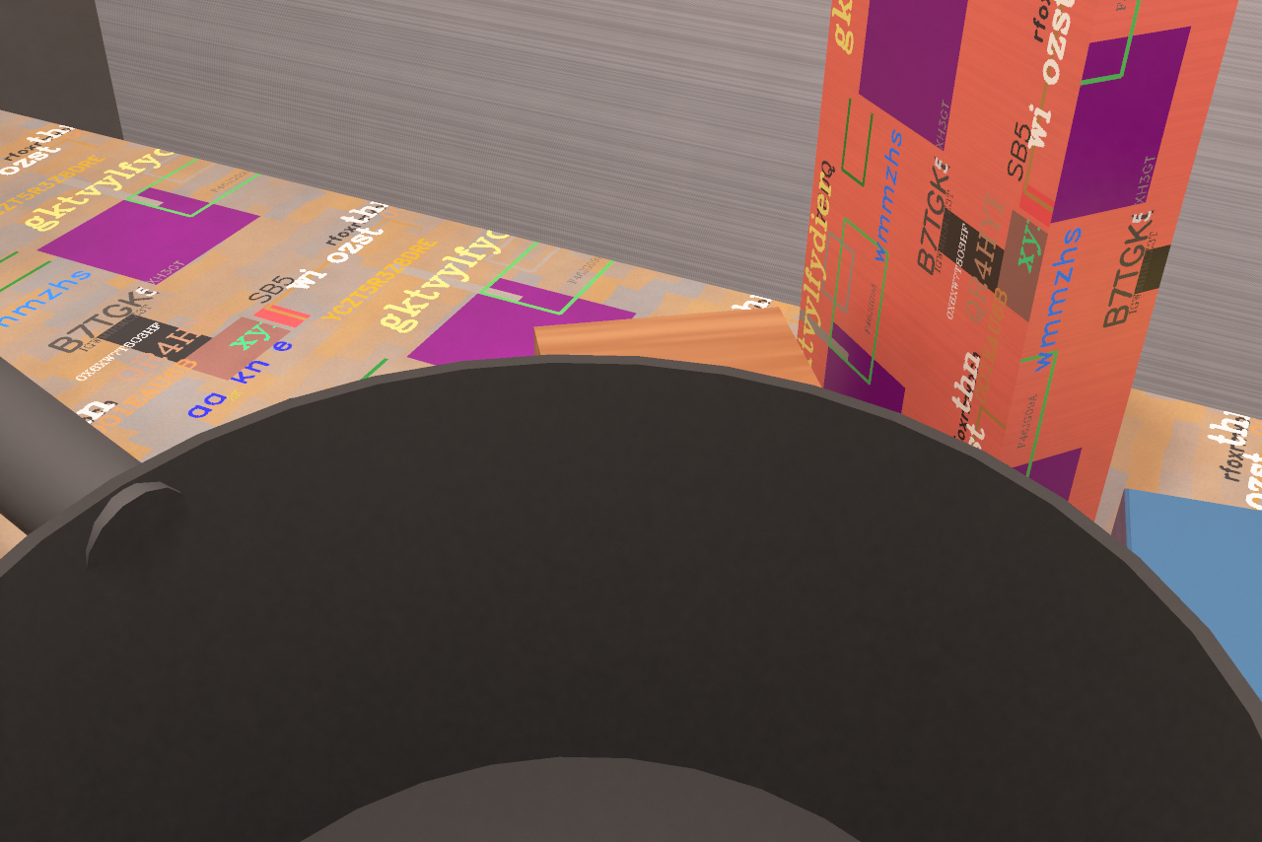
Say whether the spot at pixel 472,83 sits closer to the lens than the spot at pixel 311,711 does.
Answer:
no
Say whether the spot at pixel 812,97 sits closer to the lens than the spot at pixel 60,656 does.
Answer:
no
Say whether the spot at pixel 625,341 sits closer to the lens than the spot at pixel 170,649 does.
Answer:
no
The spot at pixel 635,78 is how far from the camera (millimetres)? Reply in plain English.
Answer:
Roughly 705 millimeters from the viewpoint.
